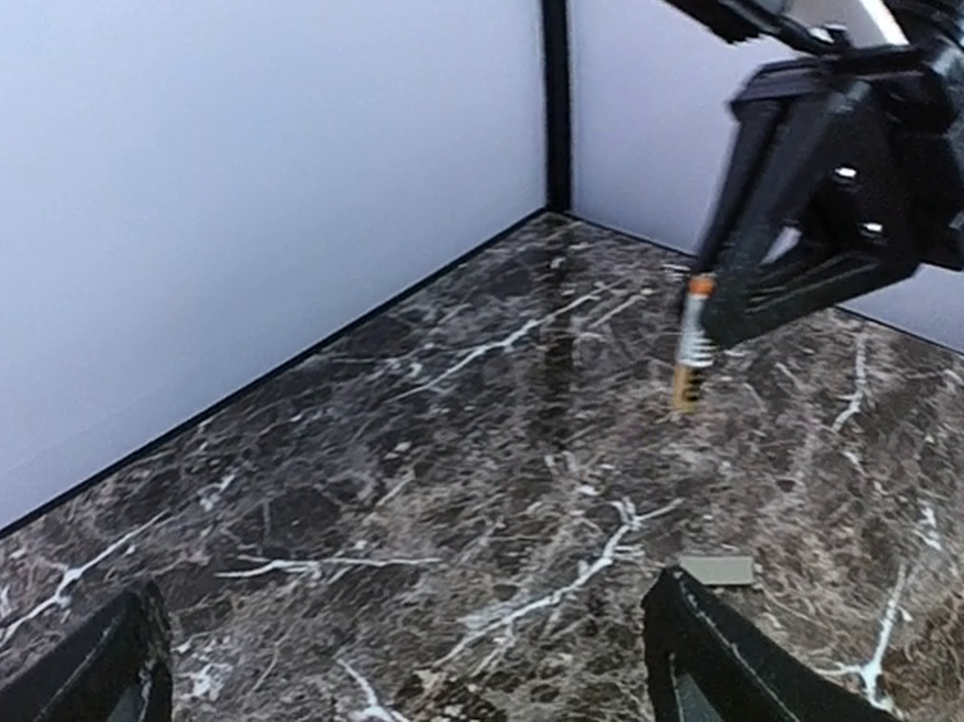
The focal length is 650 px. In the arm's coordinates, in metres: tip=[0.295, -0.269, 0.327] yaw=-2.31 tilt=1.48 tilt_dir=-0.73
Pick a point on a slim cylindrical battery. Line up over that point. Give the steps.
Slim cylindrical battery: at (688, 361)
Where the gripper would land: below the picture
Error right in the picture ≈ 0.081 m
Error up in the picture ≈ 0.088 m
Picture right, in the arm's axes = (cos(yaw), sin(yaw)) = (cos(-2.31), sin(-2.31)) = (-0.674, -0.739)
Picture up, in the arm's axes = (-sin(yaw), cos(yaw)) = (0.739, -0.674)
Move = error right · picture right + error up · picture up = 0.081 · (-0.674, -0.739) + 0.088 · (0.739, -0.674) = (0.010, -0.119) m
New position = tip + move = (0.295, -0.269) + (0.010, -0.119) = (0.305, -0.388) m
Distance to move = √(0.010² + (-0.119)²) = 0.119 m
Lined up before moving (within 0.02 m)? 0.119 ≥ 0.02, so no
